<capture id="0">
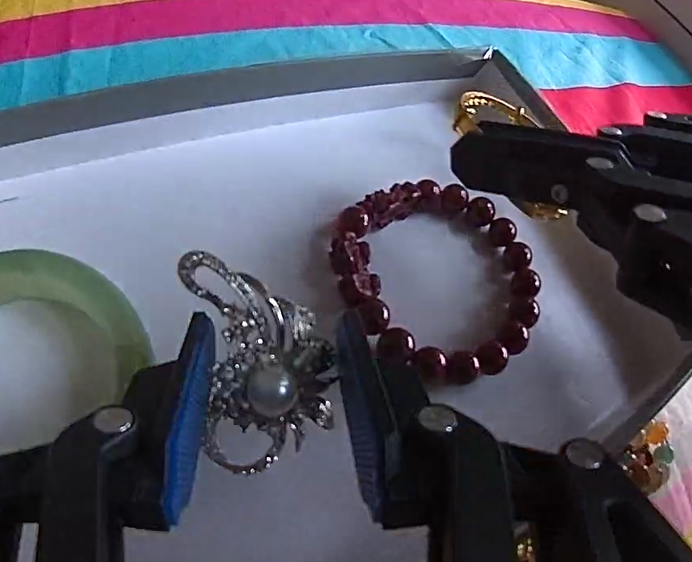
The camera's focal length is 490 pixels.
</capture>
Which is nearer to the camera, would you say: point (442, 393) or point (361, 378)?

point (361, 378)

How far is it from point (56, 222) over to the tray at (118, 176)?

29 mm

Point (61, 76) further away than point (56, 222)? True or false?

true

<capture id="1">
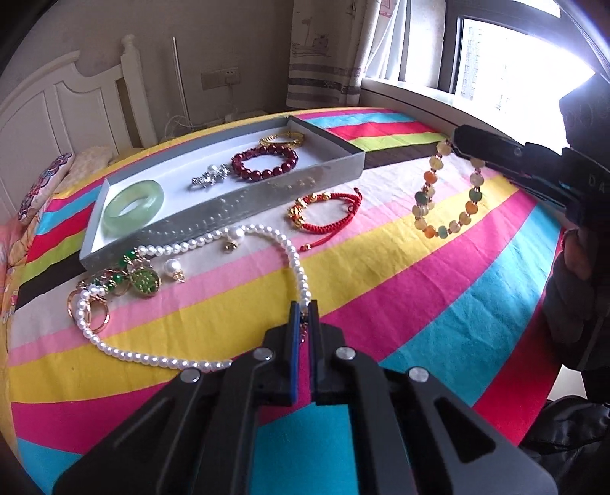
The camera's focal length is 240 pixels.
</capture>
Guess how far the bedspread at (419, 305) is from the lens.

142 mm

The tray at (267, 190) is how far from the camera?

192 mm

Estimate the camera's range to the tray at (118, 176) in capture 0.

162 mm

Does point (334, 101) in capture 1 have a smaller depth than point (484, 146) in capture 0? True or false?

false

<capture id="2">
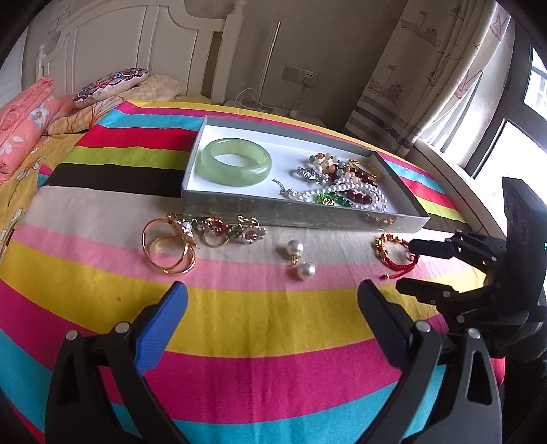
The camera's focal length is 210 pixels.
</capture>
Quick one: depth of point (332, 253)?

182 mm

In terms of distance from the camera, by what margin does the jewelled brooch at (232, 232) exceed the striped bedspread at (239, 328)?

35 mm

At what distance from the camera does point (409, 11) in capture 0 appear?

276 mm

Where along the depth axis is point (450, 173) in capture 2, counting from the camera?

446 mm

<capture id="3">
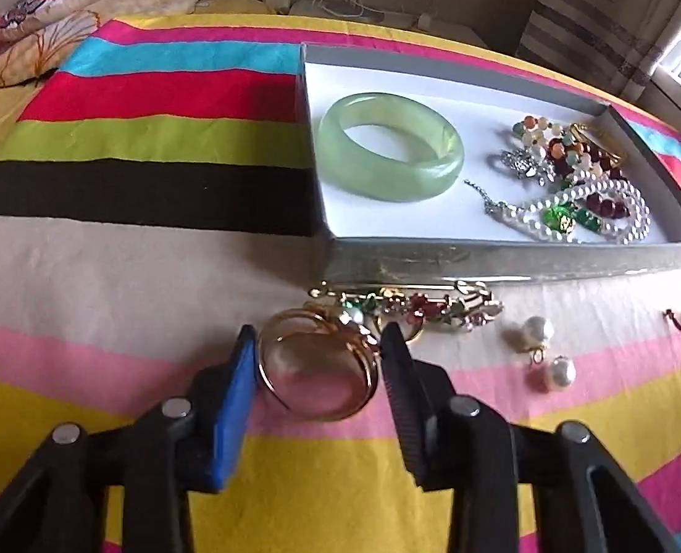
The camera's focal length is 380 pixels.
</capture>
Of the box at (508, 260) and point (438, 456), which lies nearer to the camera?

point (438, 456)

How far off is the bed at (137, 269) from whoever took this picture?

141 mm

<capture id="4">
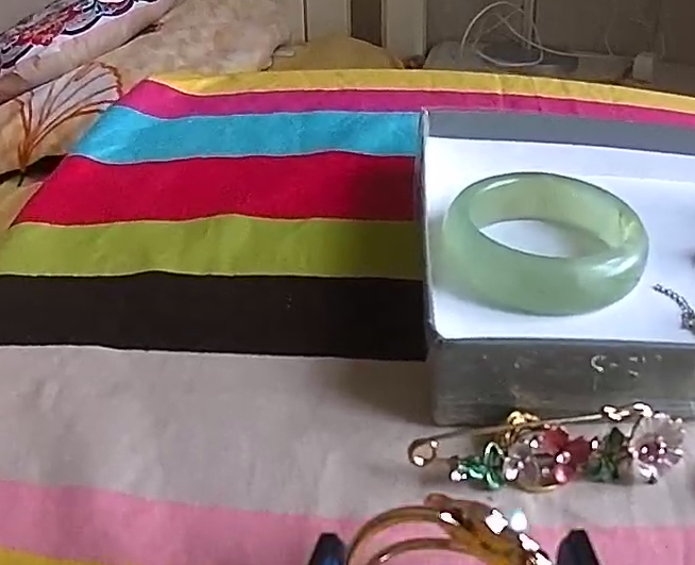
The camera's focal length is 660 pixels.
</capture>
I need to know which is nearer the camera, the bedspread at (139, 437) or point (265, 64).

the bedspread at (139, 437)

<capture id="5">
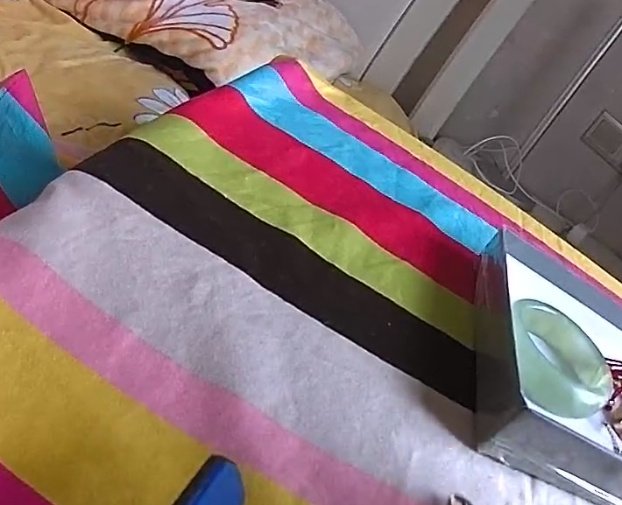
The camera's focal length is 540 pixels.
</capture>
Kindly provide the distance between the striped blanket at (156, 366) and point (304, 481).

62 mm

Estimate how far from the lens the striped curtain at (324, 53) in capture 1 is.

611 mm

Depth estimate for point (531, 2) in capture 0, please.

339 mm

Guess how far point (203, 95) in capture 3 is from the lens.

219 mm

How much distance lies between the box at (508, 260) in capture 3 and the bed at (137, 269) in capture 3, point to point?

153 mm

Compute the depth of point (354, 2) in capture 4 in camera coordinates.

1049 mm

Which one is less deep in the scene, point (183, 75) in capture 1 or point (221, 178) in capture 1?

point (221, 178) in capture 1

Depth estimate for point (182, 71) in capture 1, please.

689 mm

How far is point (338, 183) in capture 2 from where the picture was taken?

244 mm

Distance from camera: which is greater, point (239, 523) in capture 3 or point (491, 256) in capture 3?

point (491, 256) in capture 3

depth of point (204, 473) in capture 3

67 mm

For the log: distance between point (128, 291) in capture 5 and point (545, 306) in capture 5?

226 mm

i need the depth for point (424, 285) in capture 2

139 mm

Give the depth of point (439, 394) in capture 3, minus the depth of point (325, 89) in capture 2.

-828 mm

